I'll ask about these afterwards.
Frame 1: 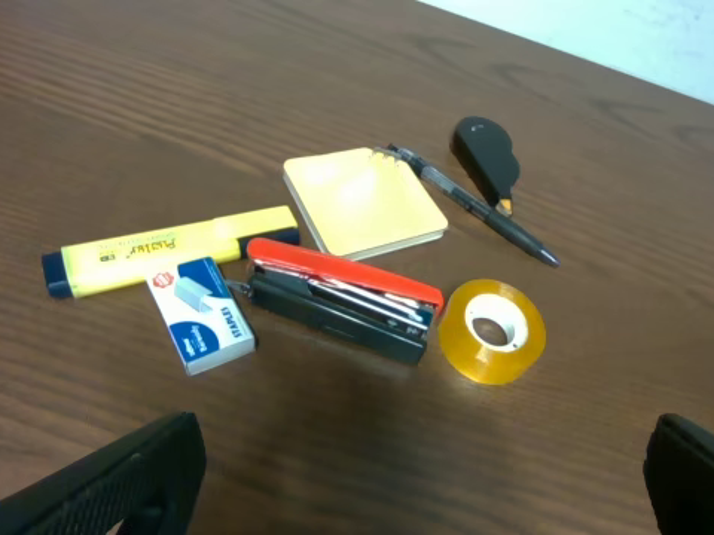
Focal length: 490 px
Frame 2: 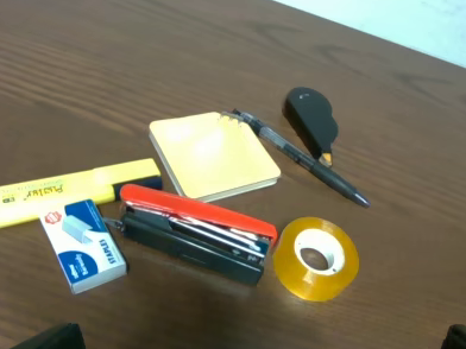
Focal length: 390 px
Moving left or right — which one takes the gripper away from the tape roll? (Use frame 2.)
left
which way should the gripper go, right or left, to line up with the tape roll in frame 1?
right
